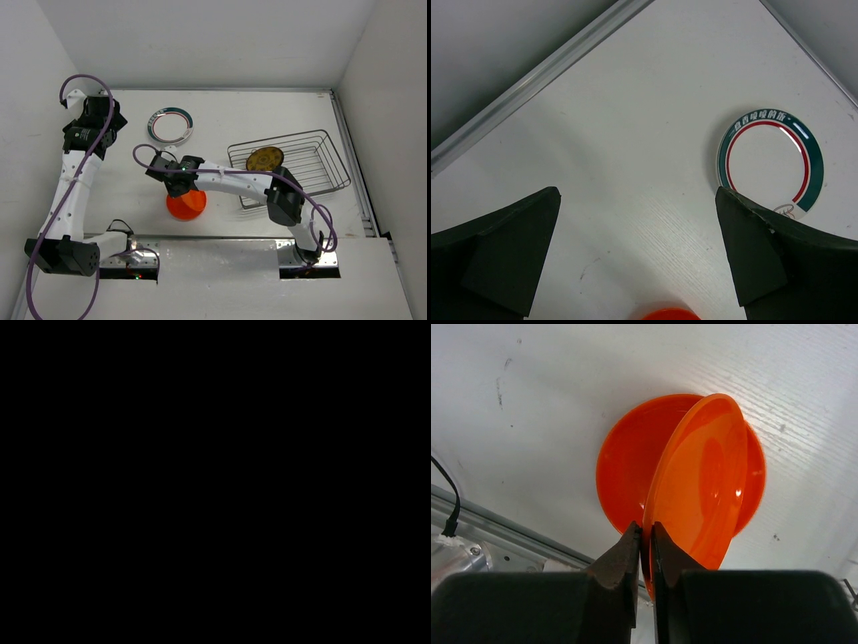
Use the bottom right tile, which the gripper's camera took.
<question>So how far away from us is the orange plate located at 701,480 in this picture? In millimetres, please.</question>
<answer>Estimated at 184 mm.</answer>
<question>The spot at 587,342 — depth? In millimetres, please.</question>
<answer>I'd estimate 213 mm.</answer>
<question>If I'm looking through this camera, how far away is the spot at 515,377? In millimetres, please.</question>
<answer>It's roughly 226 mm from the lens.</answer>
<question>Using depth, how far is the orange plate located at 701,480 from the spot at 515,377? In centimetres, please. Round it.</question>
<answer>I'd say 18 cm.</answer>
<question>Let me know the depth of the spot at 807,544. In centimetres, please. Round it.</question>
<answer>Somewhere near 26 cm.</answer>
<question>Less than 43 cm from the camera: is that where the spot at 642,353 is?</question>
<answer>yes</answer>
